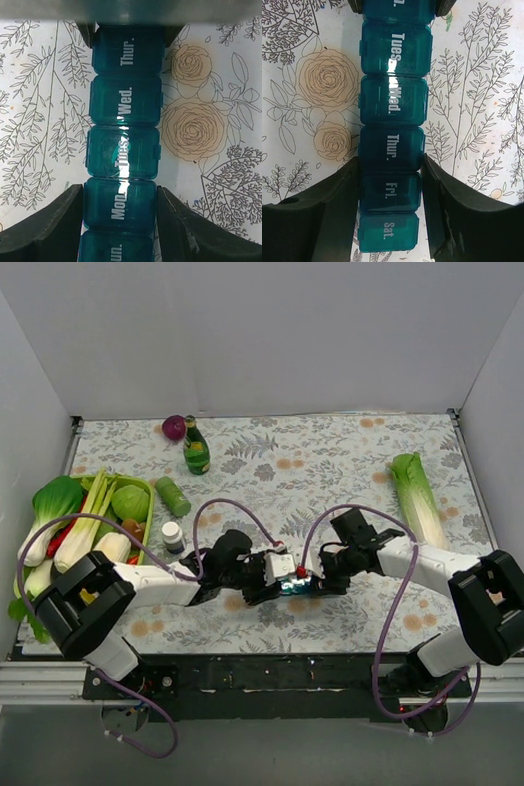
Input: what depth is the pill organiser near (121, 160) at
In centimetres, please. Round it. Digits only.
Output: 14
